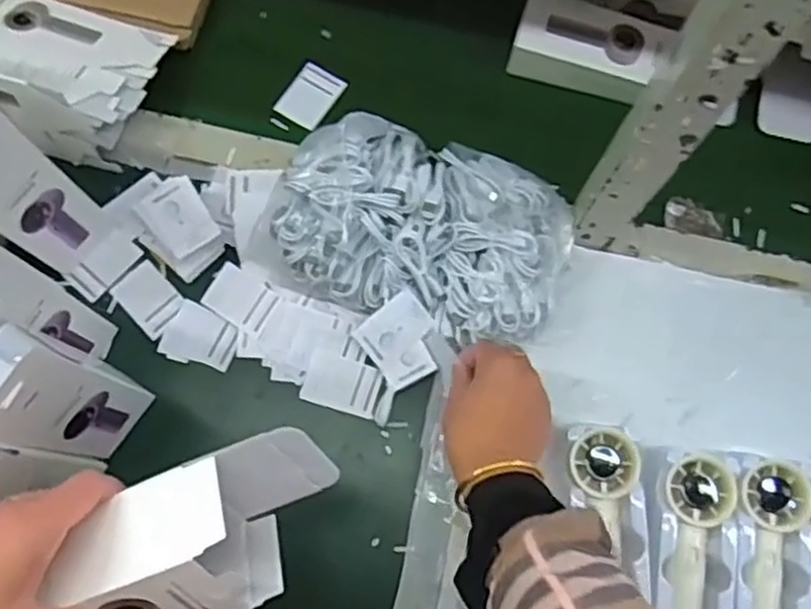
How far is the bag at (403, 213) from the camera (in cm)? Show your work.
Edges: (279, 183), (557, 277)
Real span ≈ 26.9 cm
Span in pixels = √((557 − 279)² + (277 − 183)²) = 293 px
Focal length ≈ 730 px
Depth = focal length × real span / span in pixels = 730 × 26.9 / 293 = 67.0 cm
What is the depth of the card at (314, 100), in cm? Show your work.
Edges: (328, 71), (290, 121)
Real span ≈ 6.5 cm
Span in pixels = √((328 − 290)² + (121 − 71)²) = 63 px
Depth = focal length × real span / span in pixels = 730 × 6.5 / 63 = 75.3 cm
